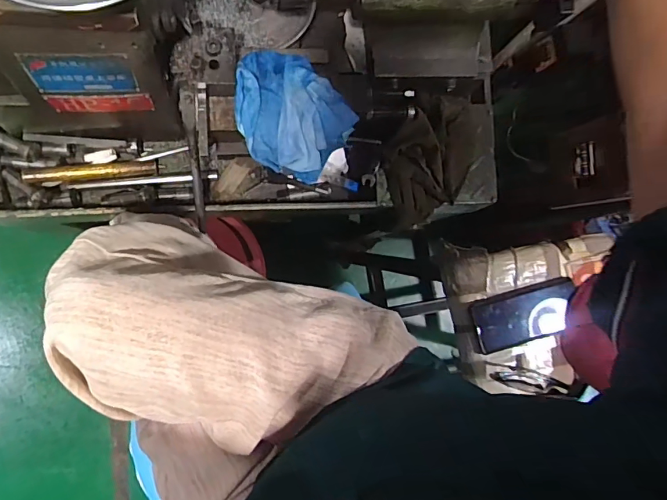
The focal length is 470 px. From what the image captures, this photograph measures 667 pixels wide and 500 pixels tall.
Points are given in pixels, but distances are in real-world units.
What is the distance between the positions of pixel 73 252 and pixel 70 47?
0.610 feet

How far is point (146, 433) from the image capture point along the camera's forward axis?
1.548 ft

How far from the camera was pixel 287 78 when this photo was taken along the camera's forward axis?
1.364ft

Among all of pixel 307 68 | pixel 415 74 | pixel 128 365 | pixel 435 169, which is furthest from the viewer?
pixel 435 169

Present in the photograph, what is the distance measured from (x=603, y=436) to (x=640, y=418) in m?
0.03

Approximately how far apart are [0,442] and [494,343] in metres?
1.27

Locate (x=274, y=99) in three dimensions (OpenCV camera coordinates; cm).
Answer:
(-5.5, -14.0, 42.9)

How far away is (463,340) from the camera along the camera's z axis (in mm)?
691

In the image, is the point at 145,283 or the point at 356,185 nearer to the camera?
the point at 145,283

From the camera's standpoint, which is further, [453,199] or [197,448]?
[453,199]

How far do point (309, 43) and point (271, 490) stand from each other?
469 millimetres

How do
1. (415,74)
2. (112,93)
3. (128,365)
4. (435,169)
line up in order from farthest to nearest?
(435,169) → (415,74) → (112,93) → (128,365)

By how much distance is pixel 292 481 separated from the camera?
1.156 ft

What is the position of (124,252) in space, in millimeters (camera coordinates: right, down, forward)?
(-200, 3, 430)

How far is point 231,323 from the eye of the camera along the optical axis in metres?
0.41

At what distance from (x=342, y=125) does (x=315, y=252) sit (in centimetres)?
86.3

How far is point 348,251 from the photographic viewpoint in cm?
131.6

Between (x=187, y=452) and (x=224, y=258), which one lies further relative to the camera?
(x=224, y=258)

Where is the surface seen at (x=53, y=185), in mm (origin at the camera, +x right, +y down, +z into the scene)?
(-367, -85, 581)

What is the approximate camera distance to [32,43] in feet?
1.28

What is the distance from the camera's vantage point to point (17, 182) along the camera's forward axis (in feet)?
1.84

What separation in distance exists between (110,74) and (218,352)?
0.29m

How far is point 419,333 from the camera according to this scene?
4.502 feet
